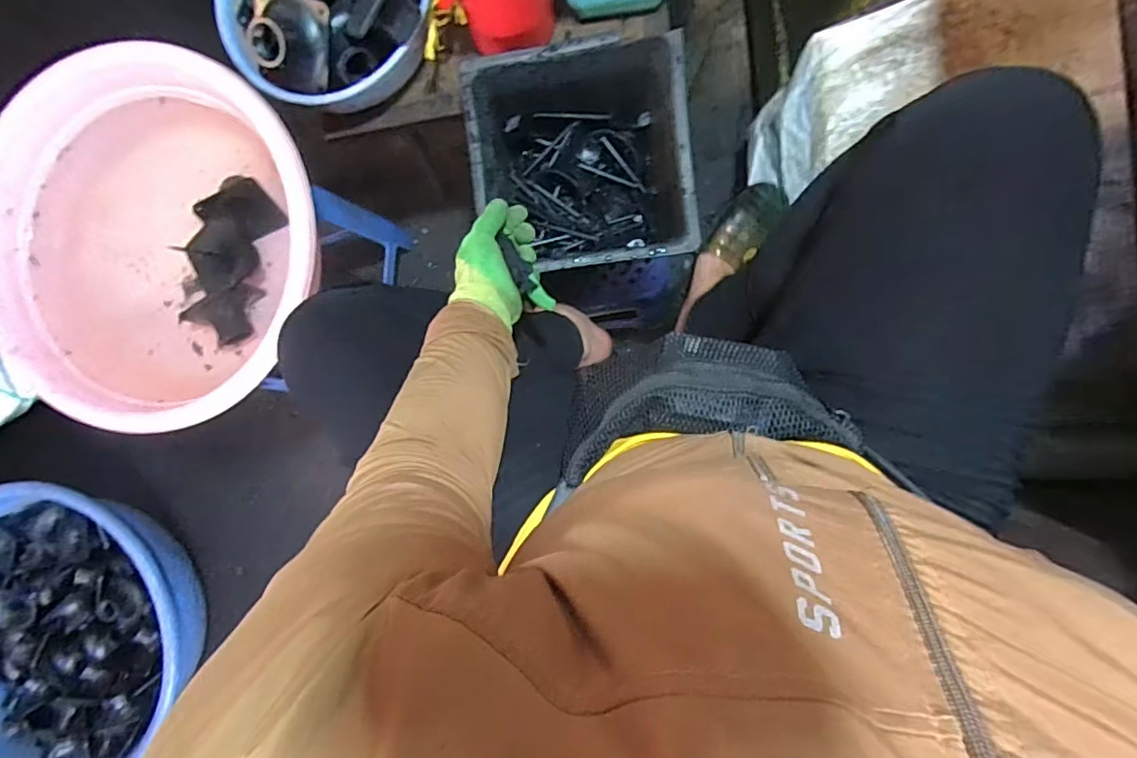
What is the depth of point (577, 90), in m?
0.60
